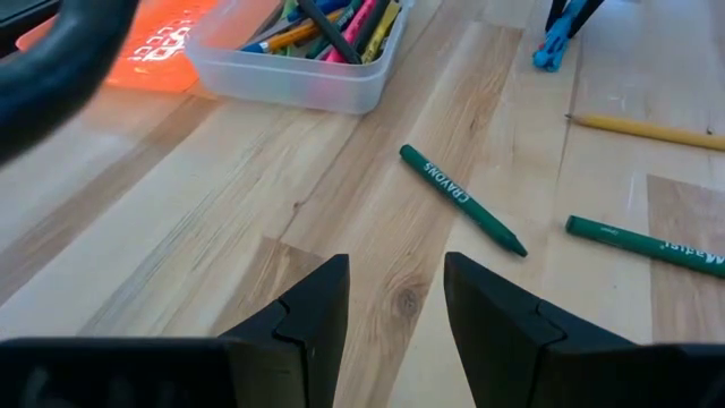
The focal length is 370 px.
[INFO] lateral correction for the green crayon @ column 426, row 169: right
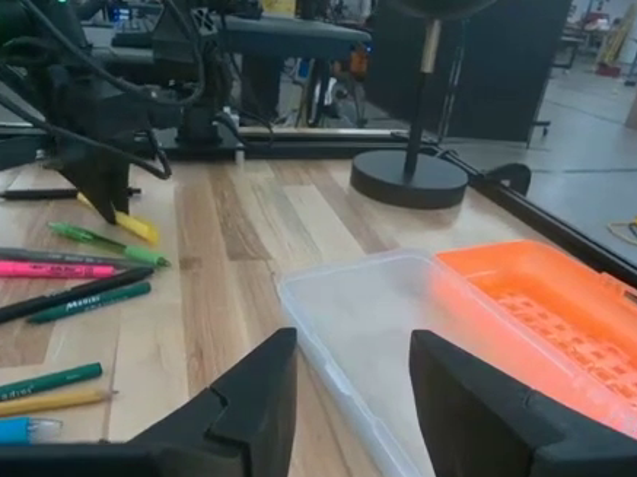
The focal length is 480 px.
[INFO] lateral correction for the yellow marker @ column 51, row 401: left
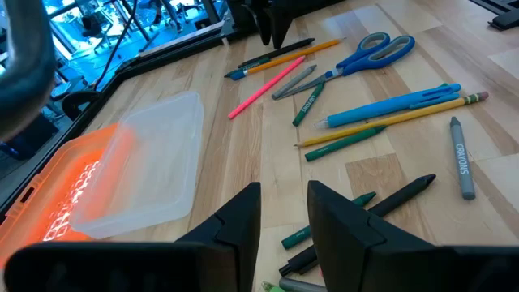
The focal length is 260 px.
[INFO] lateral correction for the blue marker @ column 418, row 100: right
